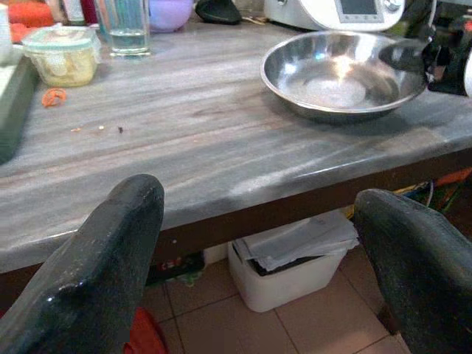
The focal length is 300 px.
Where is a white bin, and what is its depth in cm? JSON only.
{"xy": [262, 293], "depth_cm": 80.0}
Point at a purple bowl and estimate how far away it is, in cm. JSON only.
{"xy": [169, 15], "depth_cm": 55.5}
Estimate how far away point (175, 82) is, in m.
0.353
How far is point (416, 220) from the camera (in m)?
0.074
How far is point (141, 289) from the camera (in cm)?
8.1
